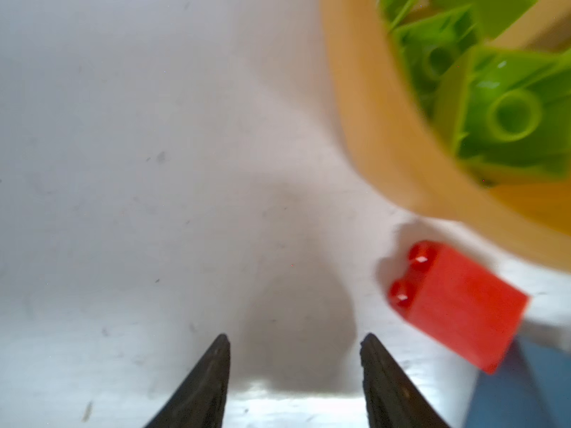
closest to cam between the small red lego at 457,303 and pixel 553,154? Pixel 553,154 is in front.
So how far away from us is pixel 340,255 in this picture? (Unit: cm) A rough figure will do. It's about 10 centimetres away.
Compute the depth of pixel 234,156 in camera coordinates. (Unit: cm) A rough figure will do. 11 centimetres, roughly.
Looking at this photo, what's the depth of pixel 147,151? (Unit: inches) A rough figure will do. About 4 inches.
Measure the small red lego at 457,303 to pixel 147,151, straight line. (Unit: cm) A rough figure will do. Best guess: 14 centimetres.
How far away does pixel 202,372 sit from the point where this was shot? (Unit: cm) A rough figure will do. It's about 8 centimetres away.
